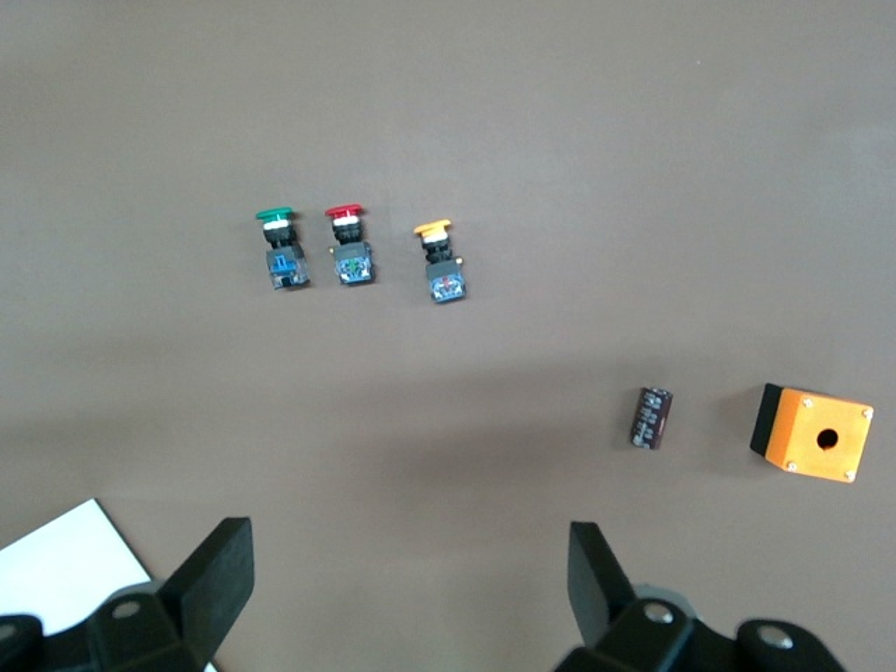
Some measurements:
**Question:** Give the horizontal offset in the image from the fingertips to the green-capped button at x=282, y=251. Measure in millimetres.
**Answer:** Left: 156 mm

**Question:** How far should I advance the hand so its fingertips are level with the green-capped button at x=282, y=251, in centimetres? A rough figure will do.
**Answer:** 40 cm

